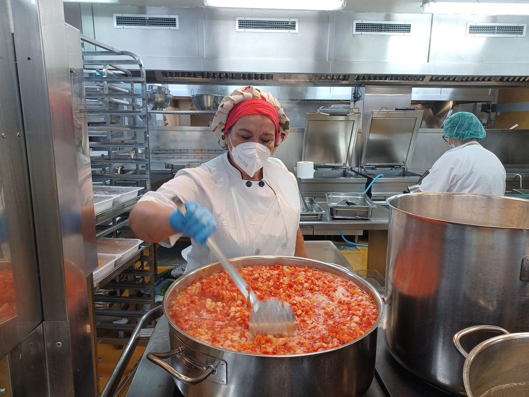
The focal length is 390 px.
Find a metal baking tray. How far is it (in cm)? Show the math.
Location: (351, 209)
Edge pixels: (327, 202), (373, 209)
Size in the image = √((373 − 327)² + (209 − 202)²) = 47 px
Real size ≈ 30.1 cm
Distance = focal length × real size ÷ size in the image = 390 × 30.1 ÷ 47 = 249.8 cm
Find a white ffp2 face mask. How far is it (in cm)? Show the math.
Location: (249, 156)
Edge pixels: (231, 149), (265, 162)
Size in the image = √((265 − 231)² + (162 − 149)²) = 36 px
Real size ≈ 13.7 cm
Distance = focal length × real size ÷ size in the image = 390 × 13.7 ÷ 36 = 148.4 cm
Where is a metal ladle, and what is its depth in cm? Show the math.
Location: (261, 310)
Edge pixels: (172, 199), (286, 335)
Size in the image = √((286 − 172)² + (335 − 199)²) = 177 px
Real size ≈ 43.5 cm
Distance = focal length × real size ÷ size in the image = 390 × 43.5 ÷ 177 = 95.8 cm
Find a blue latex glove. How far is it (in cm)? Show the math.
Location: (193, 222)
Edge pixels: (171, 215), (216, 228)
Size in the image = √((216 − 171)² + (228 − 215)²) = 47 px
Real size ≈ 12.7 cm
Distance = focal length × real size ÷ size in the image = 390 × 12.7 ÷ 47 = 105.4 cm
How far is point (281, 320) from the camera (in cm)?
94.3
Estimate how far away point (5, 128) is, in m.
0.91
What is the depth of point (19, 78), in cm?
93.9
